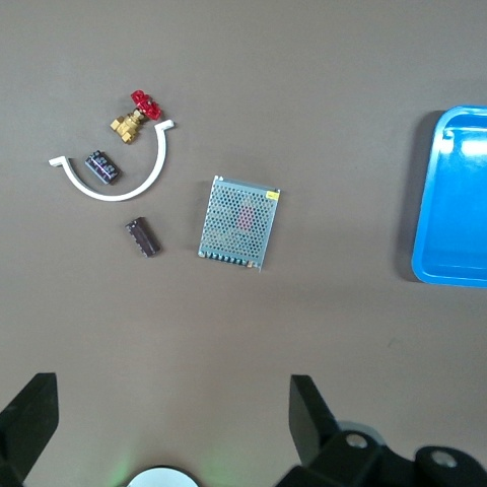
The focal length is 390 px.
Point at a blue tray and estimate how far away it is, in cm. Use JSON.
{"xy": [466, 246], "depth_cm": 62.0}
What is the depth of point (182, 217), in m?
0.632
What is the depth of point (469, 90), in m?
0.581
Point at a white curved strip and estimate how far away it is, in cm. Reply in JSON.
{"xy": [60, 161], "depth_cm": 60.1}
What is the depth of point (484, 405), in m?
0.669
